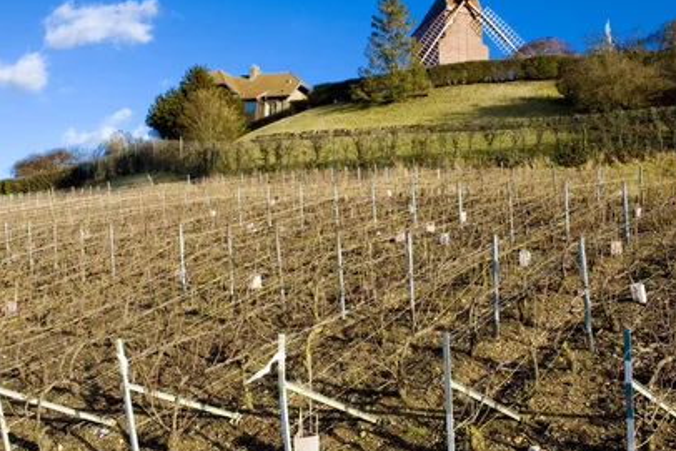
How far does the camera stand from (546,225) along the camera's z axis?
10.4 metres

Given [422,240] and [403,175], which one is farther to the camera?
[403,175]

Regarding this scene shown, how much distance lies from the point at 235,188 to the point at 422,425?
1662cm

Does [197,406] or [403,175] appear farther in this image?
[403,175]

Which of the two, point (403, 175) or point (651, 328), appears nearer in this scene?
point (651, 328)

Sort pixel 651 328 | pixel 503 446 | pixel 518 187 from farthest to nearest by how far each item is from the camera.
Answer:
pixel 518 187
pixel 651 328
pixel 503 446

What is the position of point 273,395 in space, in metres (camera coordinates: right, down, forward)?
(-0.51, 1.34, 5.16)

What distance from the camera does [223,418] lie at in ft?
15.9

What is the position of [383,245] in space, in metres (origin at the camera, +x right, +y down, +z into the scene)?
(0.68, 0.29, 9.71)

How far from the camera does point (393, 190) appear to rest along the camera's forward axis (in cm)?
1516

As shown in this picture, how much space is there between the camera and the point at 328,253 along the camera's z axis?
859cm

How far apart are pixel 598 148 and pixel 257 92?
3232cm

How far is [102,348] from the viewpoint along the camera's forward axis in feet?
21.7

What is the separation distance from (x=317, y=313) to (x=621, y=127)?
1533 centimetres

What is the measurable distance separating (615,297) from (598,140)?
45.0ft

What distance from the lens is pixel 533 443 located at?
4.11 metres

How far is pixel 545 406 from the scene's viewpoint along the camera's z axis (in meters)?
4.52

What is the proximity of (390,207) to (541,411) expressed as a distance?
9.10 metres

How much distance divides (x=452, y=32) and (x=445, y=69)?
4.51 metres

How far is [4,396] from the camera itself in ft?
19.0

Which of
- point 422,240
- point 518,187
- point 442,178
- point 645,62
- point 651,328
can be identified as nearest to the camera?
point 651,328

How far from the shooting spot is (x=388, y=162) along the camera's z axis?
21876mm

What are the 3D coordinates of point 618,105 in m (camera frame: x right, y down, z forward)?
(10.36, -4.43, 23.91)
